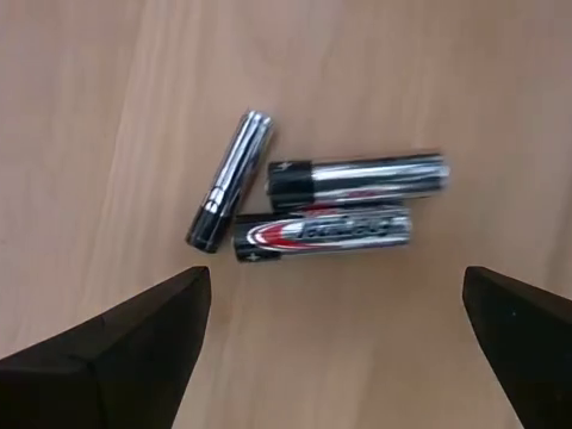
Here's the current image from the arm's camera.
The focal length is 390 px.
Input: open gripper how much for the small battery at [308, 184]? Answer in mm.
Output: 12 mm
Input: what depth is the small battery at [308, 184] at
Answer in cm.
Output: 11.0 cm
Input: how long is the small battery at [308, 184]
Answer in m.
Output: 0.052 m
